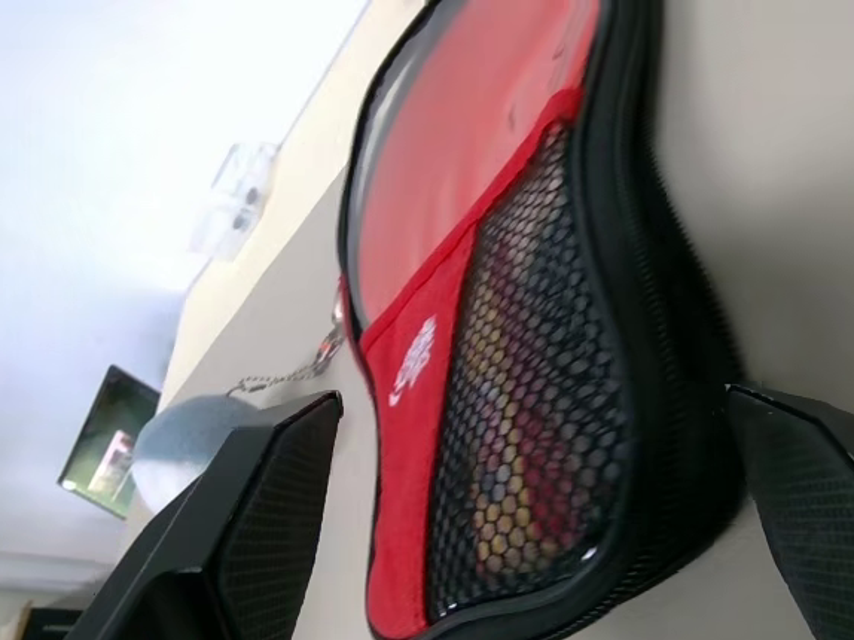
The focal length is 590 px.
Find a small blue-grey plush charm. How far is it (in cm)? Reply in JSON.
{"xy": [176, 445], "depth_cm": 26.6}
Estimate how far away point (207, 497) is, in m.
0.067
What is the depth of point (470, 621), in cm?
11.5
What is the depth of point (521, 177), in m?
0.153
